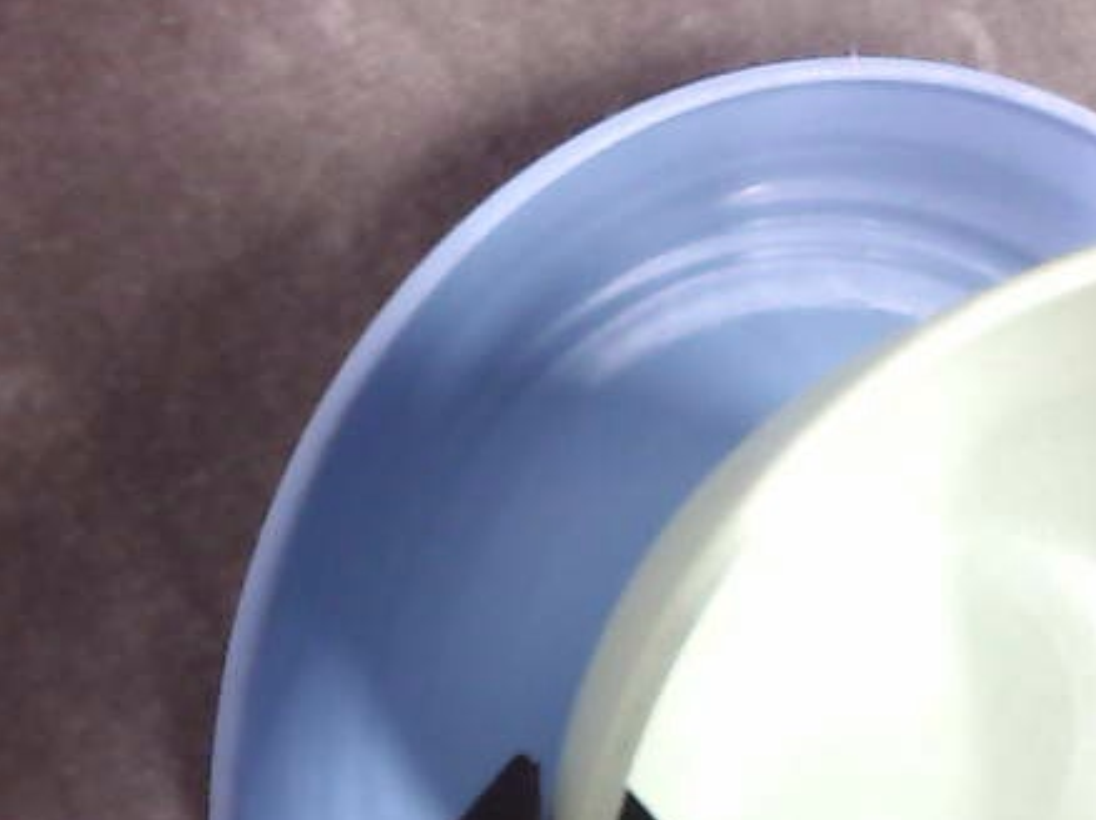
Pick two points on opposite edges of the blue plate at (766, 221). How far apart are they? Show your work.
Actual size ~ 14.3 cm
Edges: (219, 732), (1017, 84)
Size in the image = sqrt((1017 - 219)**2 + (732 - 84)**2) = 1028 px
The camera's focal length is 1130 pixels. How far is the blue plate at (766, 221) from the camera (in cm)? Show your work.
Depth = focal length * actual size / size in the image = 1130 * 14.3 / 1028 = 15.7 cm
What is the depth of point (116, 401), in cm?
15.3
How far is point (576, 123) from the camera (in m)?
0.177
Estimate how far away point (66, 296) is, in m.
0.151
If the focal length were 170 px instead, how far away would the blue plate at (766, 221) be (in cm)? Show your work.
Depth = focal length * actual size / size in the image = 170 * 14.3 / 1028 = 2.4 cm
